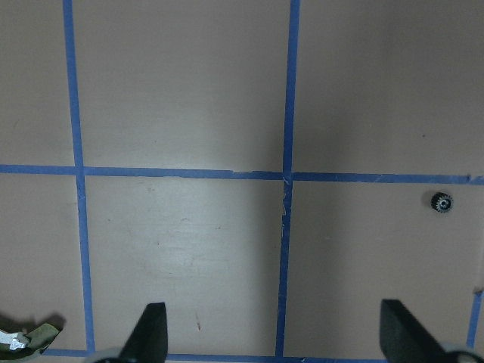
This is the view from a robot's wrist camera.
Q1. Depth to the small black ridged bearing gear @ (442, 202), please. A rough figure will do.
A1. about 403 mm

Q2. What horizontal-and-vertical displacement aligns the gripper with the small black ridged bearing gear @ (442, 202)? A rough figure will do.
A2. 216 mm to the right, 9 mm up

